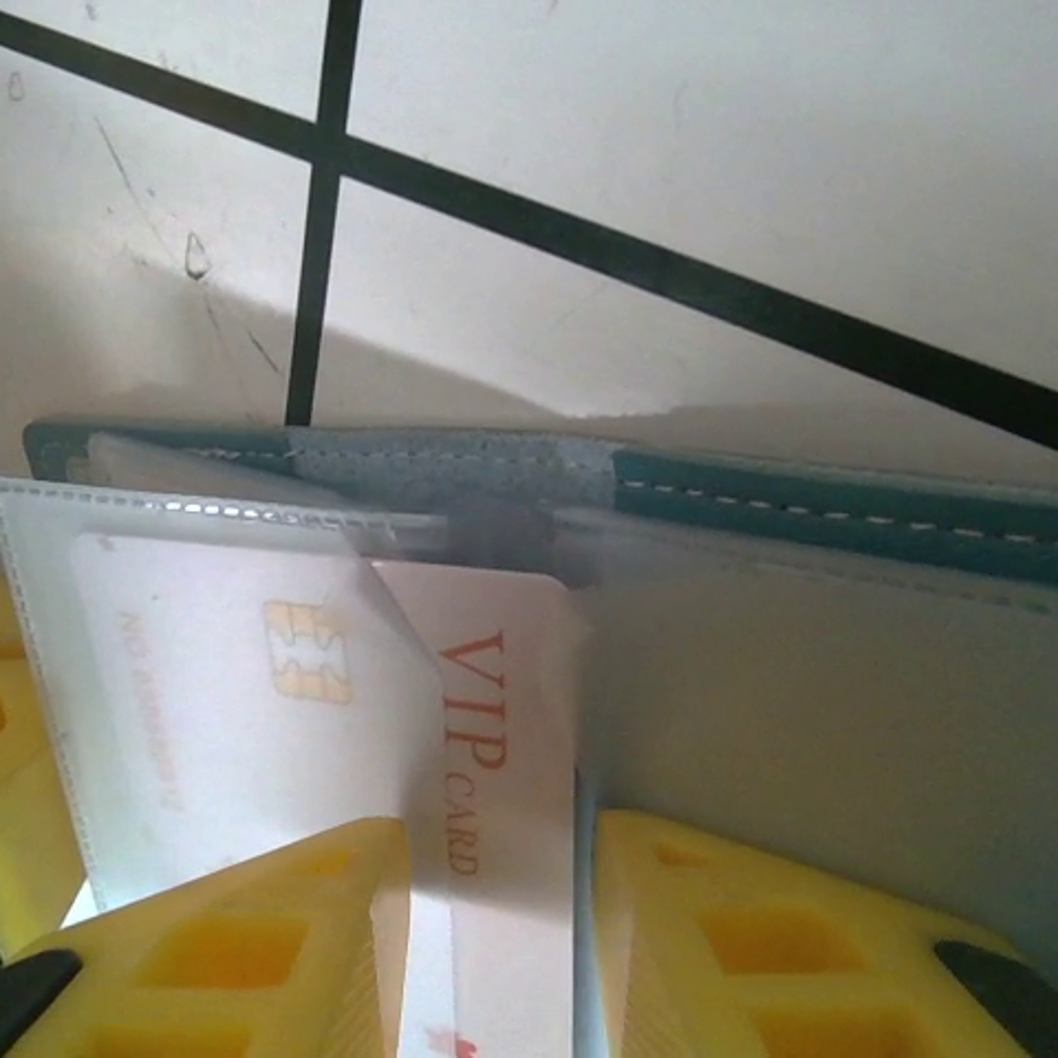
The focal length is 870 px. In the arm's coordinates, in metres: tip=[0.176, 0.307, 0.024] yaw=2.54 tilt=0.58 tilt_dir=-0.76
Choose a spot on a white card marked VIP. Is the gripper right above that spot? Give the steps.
White card marked VIP: pixel (490, 728)
Where the gripper would land: (499, 859)
Gap right in the picture ≈ 0.001 m
Gap up in the picture ≈ 0.018 m
Picture right, in the arm's axes = (cos(yaw), sin(yaw)) = (cos(2.54), sin(2.54)) = (-0.824, 0.566)
Picture up, in the arm's axes = (-sin(yaw), cos(yaw)) = (-0.566, -0.824)
Move = gap right × picture right + gap up × picture up = 0.001 × (-0.824, 0.566) + 0.018 × (-0.566, -0.824) = (-0.011, -0.014) m
New position = tip + move = (0.176, 0.307) + (-0.011, -0.014) = (0.165, 0.293) m
Distance to move = √((-0.011)² + (-0.014)²) = 0.018 m
Lined up (within 0.02 m)? 0.018 < 0.02, so yes
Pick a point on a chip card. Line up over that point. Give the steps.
Chip card: pixel (195, 684)
Where the gripper would land: (499, 859)
Gap right in the picture ≈ -0.031 m
Gap up in the picture ≈ 0.017 m
Picture right, in the arm's axes = (cos(yaw), sin(yaw)) = (cos(2.54), sin(2.54)) = (-0.824, 0.566)
Picture up, in the arm's axes = (-sin(yaw), cos(yaw)) = (-0.566, -0.824)
Move = gap right × picture right + gap up × picture up = -0.031 × (-0.824, 0.566) + 0.017 × (-0.566, -0.824) = (0.016, -0.032) m
New position = tip + move = (0.176, 0.307) + (0.016, -0.032) = (0.192, 0.275) m
Distance to move = √(0.016² + (-0.032)²) = 0.036 m
Already lined up (within 0.02 m)? 0.036 ≥ 0.02, so no
